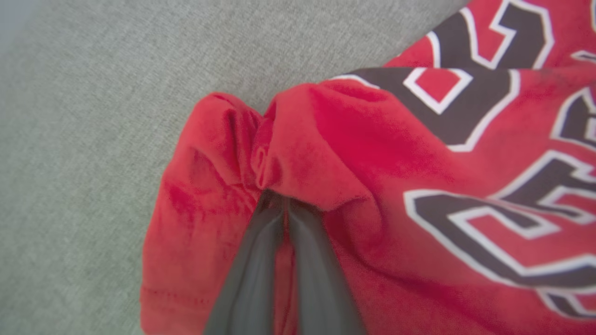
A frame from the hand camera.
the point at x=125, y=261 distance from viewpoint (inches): 3.6
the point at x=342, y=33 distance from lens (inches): 3.7
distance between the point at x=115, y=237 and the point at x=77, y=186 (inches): 1.1
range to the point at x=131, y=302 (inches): 3.6
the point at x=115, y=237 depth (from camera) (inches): 3.7
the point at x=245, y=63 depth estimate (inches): 3.8
